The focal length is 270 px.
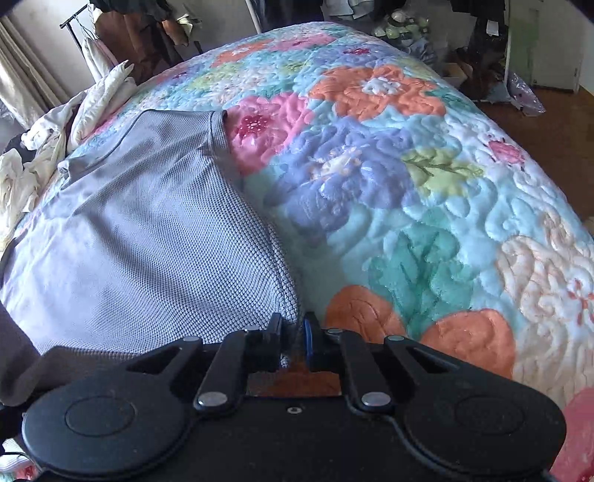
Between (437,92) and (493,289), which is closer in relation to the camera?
(493,289)

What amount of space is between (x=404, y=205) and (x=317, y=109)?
6.69 inches

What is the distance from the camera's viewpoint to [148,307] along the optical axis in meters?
0.208

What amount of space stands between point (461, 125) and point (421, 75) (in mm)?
149

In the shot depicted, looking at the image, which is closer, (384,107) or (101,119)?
(384,107)

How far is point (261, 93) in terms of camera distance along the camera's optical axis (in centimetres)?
35.4

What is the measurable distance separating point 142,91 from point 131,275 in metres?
0.722

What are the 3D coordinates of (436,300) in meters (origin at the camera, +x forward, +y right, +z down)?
(0.154, 0.089, 0.027)

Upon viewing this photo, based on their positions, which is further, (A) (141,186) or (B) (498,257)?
(A) (141,186)

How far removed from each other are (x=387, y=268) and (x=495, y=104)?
1816 mm

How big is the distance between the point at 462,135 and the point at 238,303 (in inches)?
10.08

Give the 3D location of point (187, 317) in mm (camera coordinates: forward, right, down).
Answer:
(181, -74, 42)

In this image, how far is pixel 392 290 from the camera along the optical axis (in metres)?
0.166

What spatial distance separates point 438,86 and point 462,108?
67mm

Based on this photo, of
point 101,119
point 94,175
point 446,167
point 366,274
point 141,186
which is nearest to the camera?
point 366,274

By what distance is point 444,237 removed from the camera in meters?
0.173

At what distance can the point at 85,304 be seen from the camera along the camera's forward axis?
0.772 feet

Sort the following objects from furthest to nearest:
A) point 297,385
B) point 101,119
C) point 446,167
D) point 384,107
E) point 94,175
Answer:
point 101,119
point 94,175
point 384,107
point 446,167
point 297,385

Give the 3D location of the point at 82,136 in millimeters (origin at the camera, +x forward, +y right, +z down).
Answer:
(548, -588, -336)

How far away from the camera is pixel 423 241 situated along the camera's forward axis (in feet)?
0.579

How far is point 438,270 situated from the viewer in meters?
0.163

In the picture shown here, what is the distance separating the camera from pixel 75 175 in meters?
0.374

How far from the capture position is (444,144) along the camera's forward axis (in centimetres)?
21.6
